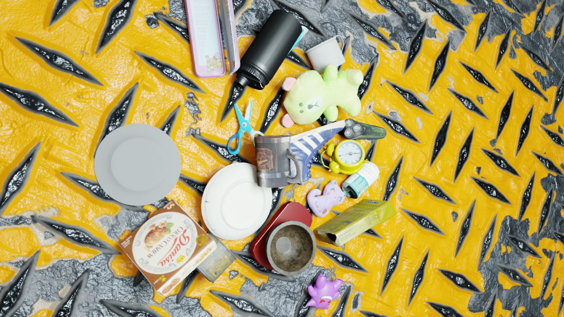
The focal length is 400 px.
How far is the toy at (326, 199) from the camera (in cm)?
102.7
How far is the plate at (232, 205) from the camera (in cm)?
91.7
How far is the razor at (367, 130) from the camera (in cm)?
106.7
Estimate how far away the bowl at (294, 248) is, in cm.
92.3
